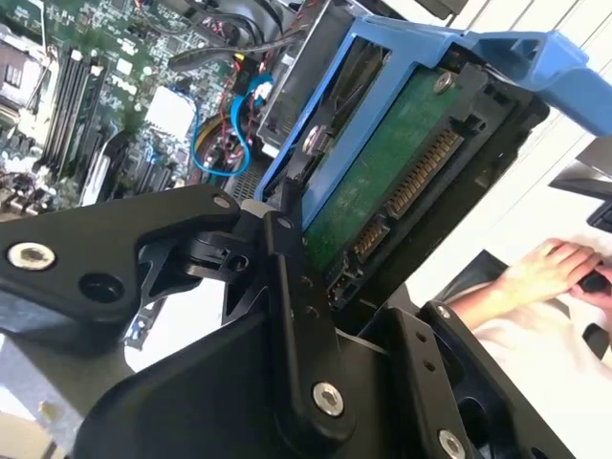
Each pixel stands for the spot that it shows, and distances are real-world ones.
The Euclidean distance from the spot at pixel (197, 60) to the spot at pixel (313, 400) measures 0.235 m.
In camera coordinates, the spot at pixel (197, 60) has a depth of 0.241 m.
Looking through the camera, the spot at pixel (396, 341) is about 0.096 m away.
The additional distance from the camera to the spot at pixel (342, 201), beyond the spot at pixel (421, 384), is 0.039 m.
The spot at pixel (342, 201) and the spot at pixel (396, 341) sit about 0.046 m from each other.
In this photo, of the spot at pixel (313, 400) and the spot at pixel (487, 318), the more distant one is the spot at pixel (487, 318).
